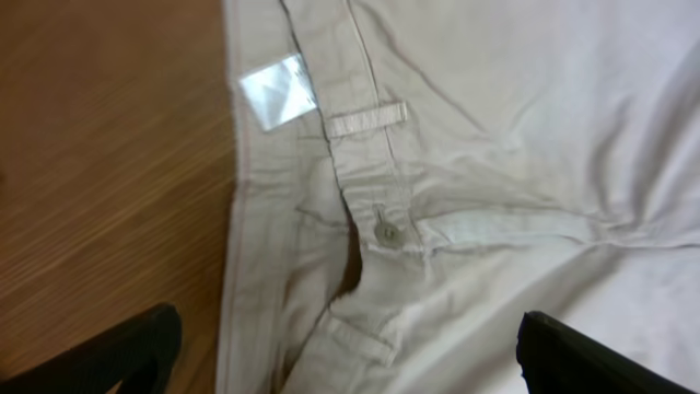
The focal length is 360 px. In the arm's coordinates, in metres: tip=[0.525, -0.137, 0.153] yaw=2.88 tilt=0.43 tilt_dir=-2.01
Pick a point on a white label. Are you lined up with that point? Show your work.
White label: pixel (279, 90)
Going straight down, the gripper lands at: (331, 239)
Offset right in the image ≈ -0.037 m
Offset up in the image ≈ 0.102 m
Image right, in the arm's axes = (cos(yaw), sin(yaw)) = (cos(2.88), sin(2.88)) = (-0.966, 0.259)
Image up, in the arm's axes = (-sin(yaw), cos(yaw)) = (-0.259, -0.966)
Move = offset right × image right + offset up × image up = -0.037 × (-0.966, 0.259) + 0.102 × (-0.259, -0.966) = (0.009, -0.108) m
New position = tip + move = (0.525, -0.137) + (0.009, -0.108) = (0.534, -0.245) m
Length of the move = √(0.009² + (-0.108)²) = 0.108 m
Lined up (within 0.02 m)? 0.108 ≥ 0.02, so no
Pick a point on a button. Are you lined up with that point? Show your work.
Button: pixel (385, 232)
Going straight down, the gripper lands at: (331, 239)
Offset right in the image ≈ 0.039 m
Offset up in the image ≈ 0.005 m
Image right, in the arm's axes = (cos(yaw), sin(yaw)) = (cos(2.88), sin(2.88)) = (-0.966, 0.259)
Image up, in the arm's axes = (-sin(yaw), cos(yaw)) = (-0.259, -0.966)
Move = offset right × image right + offset up × image up = 0.039 × (-0.966, 0.259) + 0.005 × (-0.259, -0.966) = (-0.039, 0.005) m
New position = tip + move = (0.525, -0.137) + (-0.039, 0.005) = (0.486, -0.132) m
Length of the move = √((-0.039)² + 0.005²) = 0.039 m
Lined up (within 0.02 m)? 0.039 ≥ 0.02, so no
